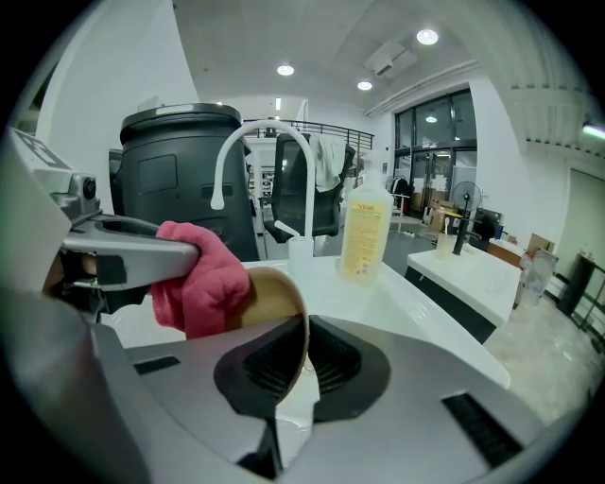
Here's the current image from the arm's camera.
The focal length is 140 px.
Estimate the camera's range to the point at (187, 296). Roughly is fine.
About 0.10 metres.

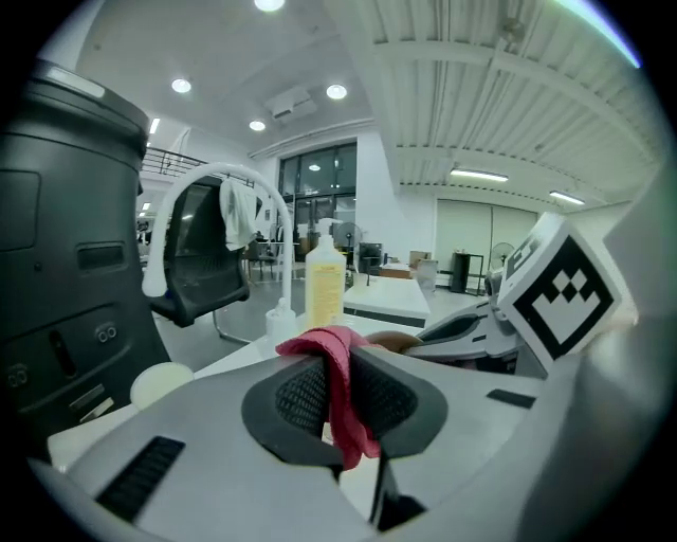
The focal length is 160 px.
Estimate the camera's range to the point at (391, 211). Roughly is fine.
About 4.54 metres.

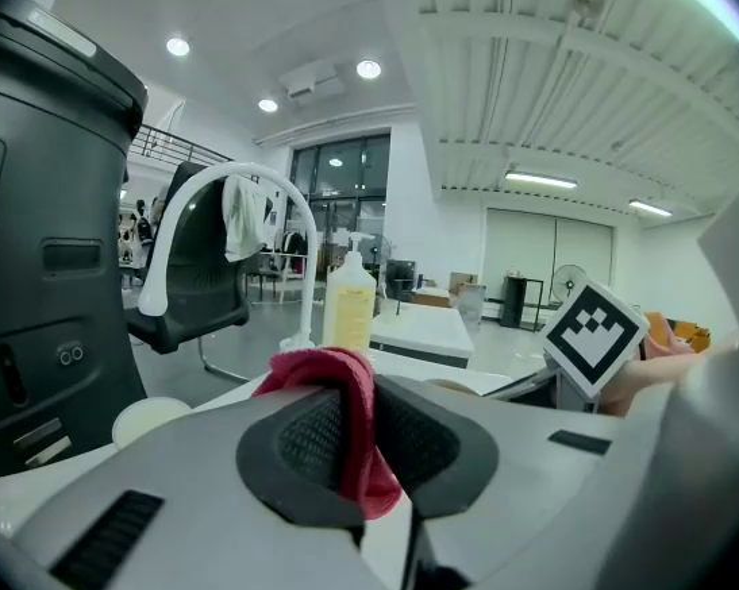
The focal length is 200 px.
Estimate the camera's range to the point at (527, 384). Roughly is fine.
About 0.16 metres.

